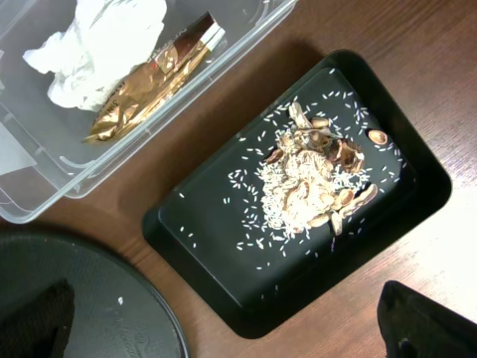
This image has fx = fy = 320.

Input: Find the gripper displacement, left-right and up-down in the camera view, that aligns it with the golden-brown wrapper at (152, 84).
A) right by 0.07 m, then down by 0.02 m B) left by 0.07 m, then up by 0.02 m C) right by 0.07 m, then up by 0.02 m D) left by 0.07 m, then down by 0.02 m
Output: B
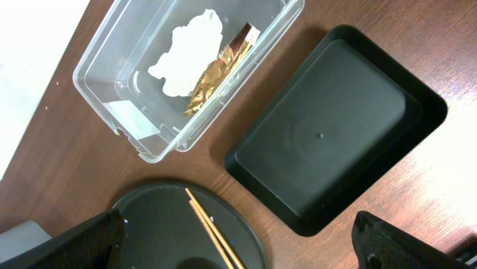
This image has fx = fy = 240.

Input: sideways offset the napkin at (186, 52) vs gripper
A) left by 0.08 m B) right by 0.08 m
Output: A
